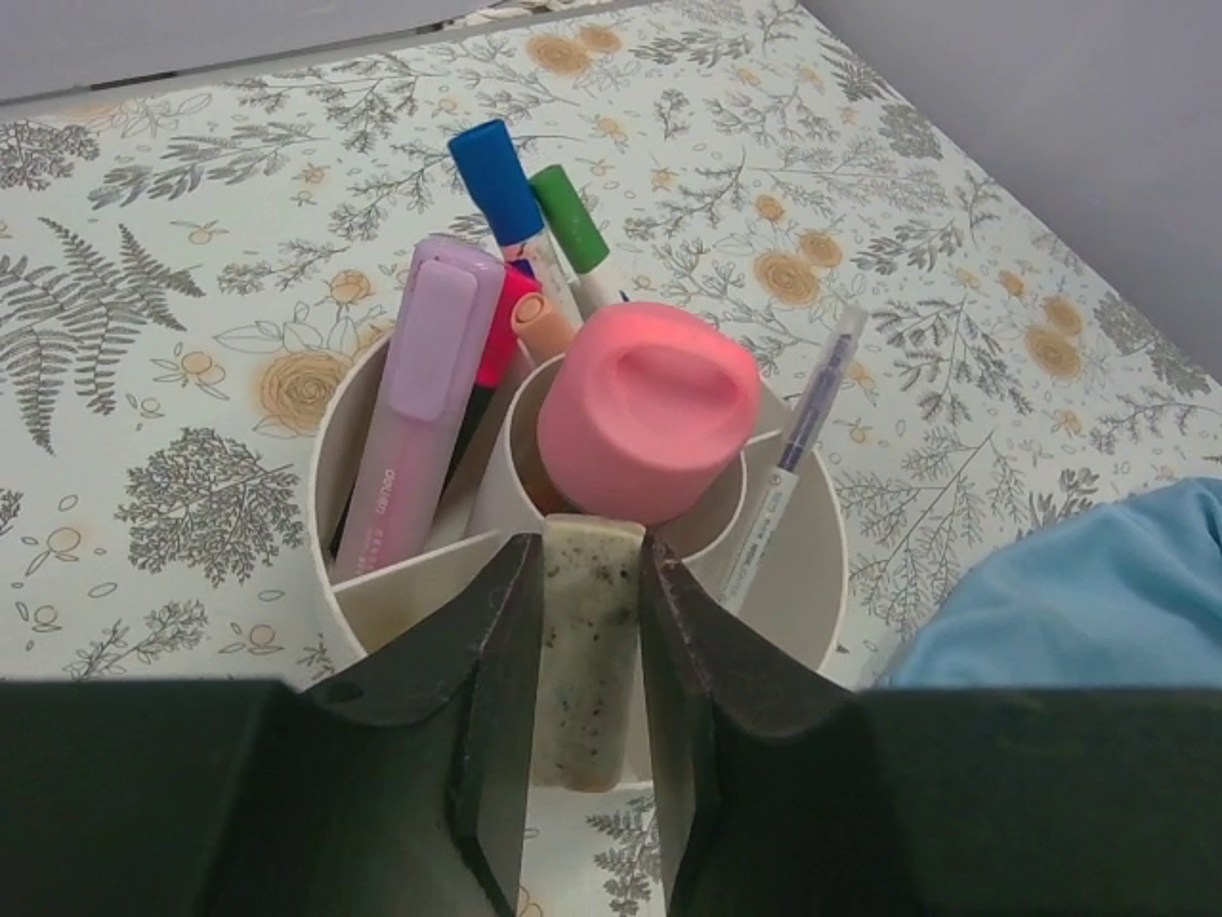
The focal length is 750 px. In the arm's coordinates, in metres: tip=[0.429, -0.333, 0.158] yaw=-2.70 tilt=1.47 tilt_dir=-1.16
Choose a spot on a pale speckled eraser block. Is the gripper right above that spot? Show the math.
Pale speckled eraser block: pixel (592, 554)
Spot straight below the gripper: (589, 555)
Gap right in the image ≈ -0.001 m
Gap up in the image ≈ -0.003 m
Image right, in the arm's axes = (cos(yaw), sin(yaw)) = (cos(-2.70), sin(-2.70)) = (-0.904, -0.427)
Image up, in the arm's axes = (-sin(yaw), cos(yaw)) = (0.427, -0.904)
Move = gap right × image right + gap up × image up = -0.001 × (-0.904, -0.427) + (-0.003) × (0.427, -0.904) = (0.000, 0.003) m
New position = tip + move = (0.429, -0.333) + (0.000, 0.003) = (0.429, -0.330) m
Distance to move = √(0.000² + 0.003²) = 0.003 m
Lined up (within 0.02 m)? 0.003 < 0.02, so yes
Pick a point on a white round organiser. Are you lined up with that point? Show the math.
White round organiser: pixel (795, 602)
Spot straight below the gripper: (589, 555)
Gap right in the image ≈ 0.080 m
Gap up in the image ≈ 0.023 m, ignoring height (the point only appears below the landing spot because of the viewpoint)
Image right, in the arm's axes = (cos(yaw), sin(yaw)) = (cos(-2.70), sin(-2.70)) = (-0.904, -0.427)
Image up, in the arm's axes = (-sin(yaw), cos(yaw)) = (0.427, -0.904)
Move = gap right × image right + gap up × image up = 0.080 × (-0.904, -0.427) + 0.023 × (0.427, -0.904) = (-0.062, -0.055) m
New position = tip + move = (0.429, -0.333) + (-0.062, -0.055) = (0.367, -0.388) m
Distance to move = √((-0.062)² + (-0.055)²) = 0.083 m
Lined up (within 0.02 m)? 0.083 ≥ 0.02, so no
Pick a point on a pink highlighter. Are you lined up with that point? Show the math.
Pink highlighter: pixel (451, 295)
Spot straight below the gripper: (589, 555)
Gap right in the image ≈ -0.036 m
Gap up in the image ≈ 0.056 m
Image right, in the arm's axes = (cos(yaw), sin(yaw)) = (cos(-2.70), sin(-2.70)) = (-0.904, -0.427)
Image up, in the arm's axes = (-sin(yaw), cos(yaw)) = (0.427, -0.904)
Move = gap right × image right + gap up × image up = -0.036 × (-0.904, -0.427) + 0.056 × (0.427, -0.904) = (0.056, -0.035) m
New position = tip + move = (0.429, -0.333) + (0.056, -0.035) = (0.485, -0.368) m
Distance to move = √(0.056² + (-0.035)²) = 0.066 m
Lined up (within 0.02 m)? 0.066 ≥ 0.02, so no
